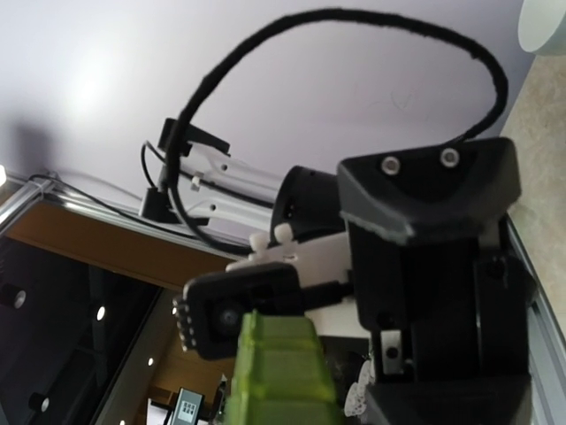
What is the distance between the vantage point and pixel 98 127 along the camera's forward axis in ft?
2.450

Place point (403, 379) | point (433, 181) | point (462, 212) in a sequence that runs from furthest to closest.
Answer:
point (403, 379) → point (433, 181) → point (462, 212)

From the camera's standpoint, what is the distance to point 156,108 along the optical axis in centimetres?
70.9

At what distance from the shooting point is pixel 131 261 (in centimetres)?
170.2

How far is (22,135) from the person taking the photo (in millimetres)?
778

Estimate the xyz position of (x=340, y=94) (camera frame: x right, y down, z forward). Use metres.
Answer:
(0.091, -0.177, 0.658)

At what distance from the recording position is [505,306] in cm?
15.9

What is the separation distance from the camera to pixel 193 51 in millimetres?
640

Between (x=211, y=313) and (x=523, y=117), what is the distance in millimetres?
532

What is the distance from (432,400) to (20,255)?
13.436ft

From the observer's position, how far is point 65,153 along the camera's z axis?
2.597 ft

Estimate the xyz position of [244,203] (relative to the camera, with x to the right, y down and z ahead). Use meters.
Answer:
(-0.027, -0.008, 0.352)

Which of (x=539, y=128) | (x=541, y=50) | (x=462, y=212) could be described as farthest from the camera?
(x=539, y=128)

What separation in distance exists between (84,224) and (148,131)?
110.2cm

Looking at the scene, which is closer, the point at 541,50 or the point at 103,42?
the point at 541,50

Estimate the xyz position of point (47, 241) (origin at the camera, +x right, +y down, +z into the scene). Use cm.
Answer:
(-94.0, 11.5, 171.2)

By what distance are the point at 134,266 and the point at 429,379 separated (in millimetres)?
1666

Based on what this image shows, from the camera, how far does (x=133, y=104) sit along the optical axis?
70.9 cm

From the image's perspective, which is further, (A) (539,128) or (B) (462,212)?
(A) (539,128)

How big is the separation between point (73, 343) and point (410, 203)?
5231 mm

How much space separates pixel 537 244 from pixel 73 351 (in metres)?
5.139

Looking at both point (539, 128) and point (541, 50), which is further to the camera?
point (539, 128)

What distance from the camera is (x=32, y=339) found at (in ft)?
12.645
